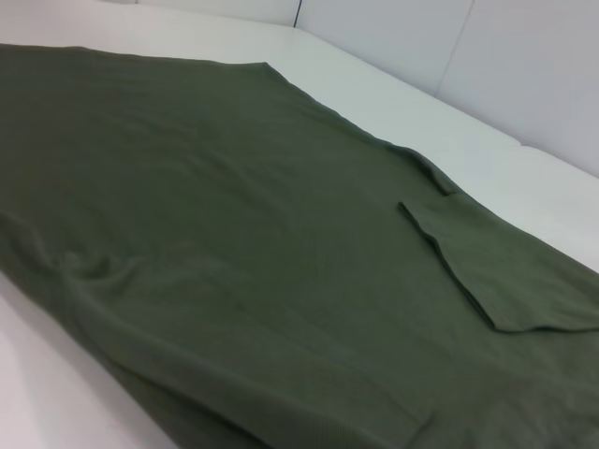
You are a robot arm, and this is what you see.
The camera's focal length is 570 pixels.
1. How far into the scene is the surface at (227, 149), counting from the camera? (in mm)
549 mm
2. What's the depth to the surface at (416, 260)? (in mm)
456 mm
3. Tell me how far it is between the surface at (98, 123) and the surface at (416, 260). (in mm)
306 mm
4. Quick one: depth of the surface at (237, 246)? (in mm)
399 mm
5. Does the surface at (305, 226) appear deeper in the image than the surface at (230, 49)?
No
